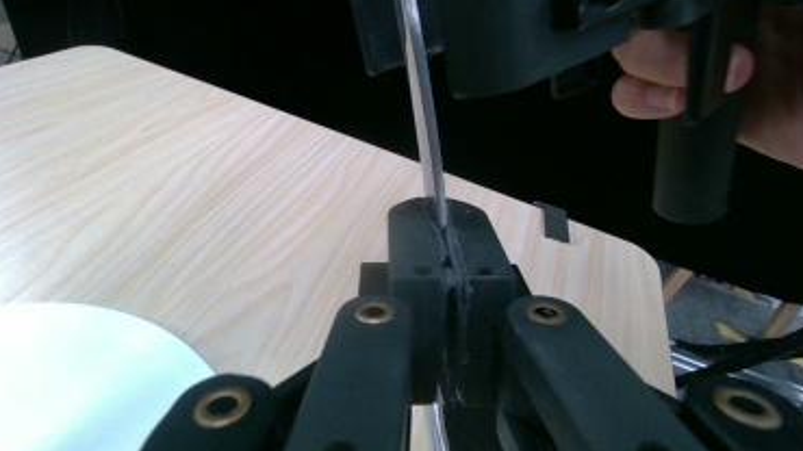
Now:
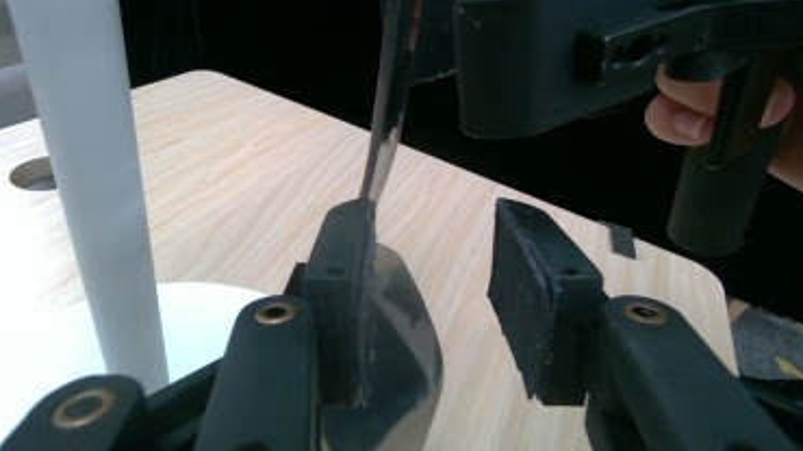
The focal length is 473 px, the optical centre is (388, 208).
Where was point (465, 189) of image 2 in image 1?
[385, 174]
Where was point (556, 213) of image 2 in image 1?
[486, 198]
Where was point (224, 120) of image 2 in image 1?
[109, 102]
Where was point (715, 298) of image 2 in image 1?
[649, 280]
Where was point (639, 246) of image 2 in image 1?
[572, 227]
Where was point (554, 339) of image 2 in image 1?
on the gripper
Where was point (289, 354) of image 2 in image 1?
on the gripper
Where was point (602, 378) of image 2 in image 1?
on the gripper
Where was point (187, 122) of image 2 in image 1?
[62, 105]
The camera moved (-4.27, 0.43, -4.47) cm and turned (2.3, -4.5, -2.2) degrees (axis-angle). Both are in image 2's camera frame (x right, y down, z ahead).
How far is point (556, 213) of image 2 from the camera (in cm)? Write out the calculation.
Same point in image 1: (486, 198)
Lens distortion: small
Without the rotation = (486, 198) rotated by (-2.3, 4.5, 2.2) degrees = (525, 222)
Parallax in x = 525 - 556 = -31 px
Pixels from centre = 525 - 388 = 137 px
Depth = (focal length * move right - pixels from centre * move ahead) / parallax = (473 * (-4.27) - 137 * (-4.47)) / (-31) = (-2019.71 - (-612.39)) / (-31) = -1407.32 / (-31) = 45.4 cm
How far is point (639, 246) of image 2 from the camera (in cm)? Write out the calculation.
Same point in image 1: (572, 227)
Lens distortion: small
Without the rotation = (572, 227) rotated by (-2.3, 4.5, 2.2) degrees = (616, 255)
Parallax in x = 616 - 639 = -23 px
Pixels from centre = 616 - 388 = 228 px
Depth = (focal length * move right - pixels from centre * move ahead) / parallax = (473 * (-4.27) - 228 * (-4.47)) / (-23) = (-2019.71 - (-1019.16)) / (-23) = -1000.55 / (-23) = 43.5 cm
